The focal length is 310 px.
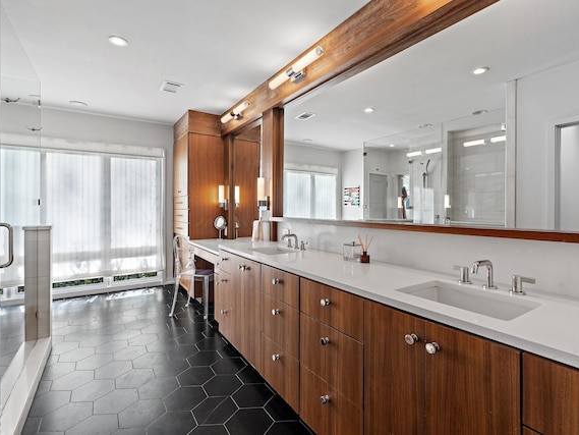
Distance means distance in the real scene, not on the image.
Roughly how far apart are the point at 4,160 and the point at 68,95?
2237mm

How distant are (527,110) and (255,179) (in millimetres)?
3480

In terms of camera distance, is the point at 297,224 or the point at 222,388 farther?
the point at 297,224

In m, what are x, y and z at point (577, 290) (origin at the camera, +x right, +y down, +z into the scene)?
(1.14, 0.29, 1.20)

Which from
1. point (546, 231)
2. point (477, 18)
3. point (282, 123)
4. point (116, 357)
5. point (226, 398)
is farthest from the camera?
point (282, 123)

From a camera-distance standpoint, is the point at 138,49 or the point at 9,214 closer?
the point at 9,214

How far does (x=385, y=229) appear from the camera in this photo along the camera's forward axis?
2049 mm

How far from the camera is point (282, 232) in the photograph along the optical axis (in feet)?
10.8

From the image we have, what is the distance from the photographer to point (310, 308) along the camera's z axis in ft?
5.38

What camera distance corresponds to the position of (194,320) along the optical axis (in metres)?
3.51

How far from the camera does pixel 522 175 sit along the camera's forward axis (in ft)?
4.33

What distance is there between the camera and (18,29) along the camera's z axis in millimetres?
2373

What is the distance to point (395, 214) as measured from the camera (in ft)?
6.45

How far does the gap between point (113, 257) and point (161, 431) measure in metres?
3.54

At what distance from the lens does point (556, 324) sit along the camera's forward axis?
923 millimetres

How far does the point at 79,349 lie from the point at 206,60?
2.81 meters

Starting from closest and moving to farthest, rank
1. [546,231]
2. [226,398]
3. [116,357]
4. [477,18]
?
[546,231] → [477,18] → [226,398] → [116,357]

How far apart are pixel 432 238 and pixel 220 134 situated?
11.8ft

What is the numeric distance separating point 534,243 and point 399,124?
3.33ft

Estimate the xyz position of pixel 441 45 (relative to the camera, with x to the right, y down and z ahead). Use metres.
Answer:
(0.85, -0.96, 1.72)

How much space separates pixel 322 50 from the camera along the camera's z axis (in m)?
2.29

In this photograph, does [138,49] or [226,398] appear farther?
[138,49]

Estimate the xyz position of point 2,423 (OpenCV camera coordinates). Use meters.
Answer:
(-1.58, 1.13, 1.74)
